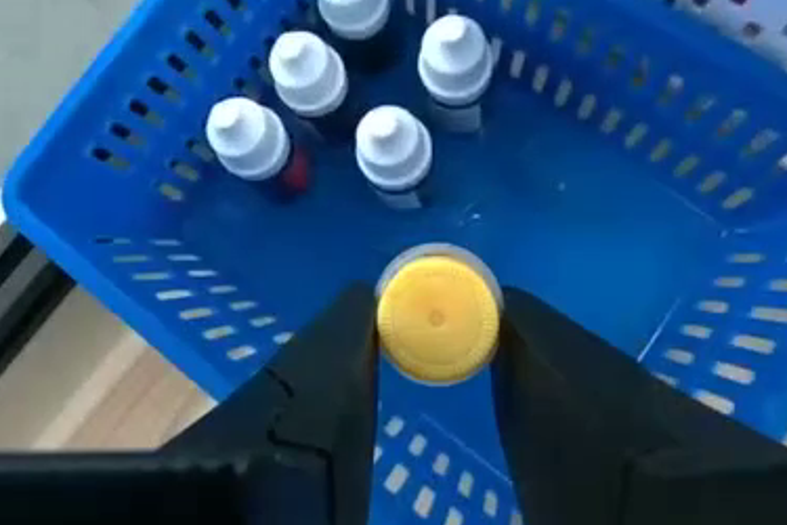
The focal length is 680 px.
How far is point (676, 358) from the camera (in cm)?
15.6
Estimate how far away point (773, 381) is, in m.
0.12
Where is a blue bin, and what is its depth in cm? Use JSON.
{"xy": [641, 198], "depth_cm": 17.7}
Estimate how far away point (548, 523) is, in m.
0.08
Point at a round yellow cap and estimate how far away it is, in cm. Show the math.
Pixel: (441, 313)
Endpoints: (376, 315), (500, 315)
Size in the image = 500 - 376 = 124 px
Actual size: about 1.6 cm
Depth = focal length * actual size / size in the image = 680 * 1.6 / 124 = 8.8 cm
